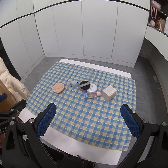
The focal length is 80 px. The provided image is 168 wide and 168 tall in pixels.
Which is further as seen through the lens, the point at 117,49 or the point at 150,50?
the point at 150,50

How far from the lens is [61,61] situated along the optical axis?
58.6cm

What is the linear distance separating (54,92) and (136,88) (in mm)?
1026

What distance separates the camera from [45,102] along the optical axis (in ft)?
1.225

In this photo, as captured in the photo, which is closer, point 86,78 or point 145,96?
point 86,78

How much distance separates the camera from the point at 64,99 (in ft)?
1.263

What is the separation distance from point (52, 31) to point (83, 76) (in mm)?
1152

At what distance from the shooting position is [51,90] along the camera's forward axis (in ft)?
1.387

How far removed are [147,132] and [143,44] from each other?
1.936 meters

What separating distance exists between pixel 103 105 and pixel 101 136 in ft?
0.475

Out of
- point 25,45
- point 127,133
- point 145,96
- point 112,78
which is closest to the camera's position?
point 127,133

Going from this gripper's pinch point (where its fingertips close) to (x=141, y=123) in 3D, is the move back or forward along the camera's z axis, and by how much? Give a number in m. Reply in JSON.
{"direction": "back", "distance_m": 0.072}

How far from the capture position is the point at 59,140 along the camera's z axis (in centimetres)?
25.9

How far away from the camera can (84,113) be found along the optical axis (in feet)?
1.102

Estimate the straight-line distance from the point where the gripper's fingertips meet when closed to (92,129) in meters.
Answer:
0.223

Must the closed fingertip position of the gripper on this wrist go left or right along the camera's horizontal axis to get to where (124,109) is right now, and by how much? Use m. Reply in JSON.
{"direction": "right", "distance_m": 0.046}

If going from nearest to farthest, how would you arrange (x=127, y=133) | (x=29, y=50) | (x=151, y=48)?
(x=127, y=133) < (x=29, y=50) < (x=151, y=48)

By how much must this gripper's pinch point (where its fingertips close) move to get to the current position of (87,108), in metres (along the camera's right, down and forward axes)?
(0.009, 0.080, 0.220)

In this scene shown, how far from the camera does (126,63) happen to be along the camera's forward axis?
1.184 metres

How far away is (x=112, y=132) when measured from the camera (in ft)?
0.889

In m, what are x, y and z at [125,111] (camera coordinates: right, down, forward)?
(0.053, 0.035, 0.089)

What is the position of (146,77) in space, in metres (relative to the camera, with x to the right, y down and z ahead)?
(1.040, -0.094, 1.035)

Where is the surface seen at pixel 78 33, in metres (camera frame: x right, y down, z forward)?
(-0.082, -0.755, 1.006)

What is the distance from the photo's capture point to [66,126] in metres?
0.301

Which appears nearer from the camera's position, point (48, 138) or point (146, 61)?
point (48, 138)

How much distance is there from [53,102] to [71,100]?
93mm

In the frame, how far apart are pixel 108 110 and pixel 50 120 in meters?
0.302
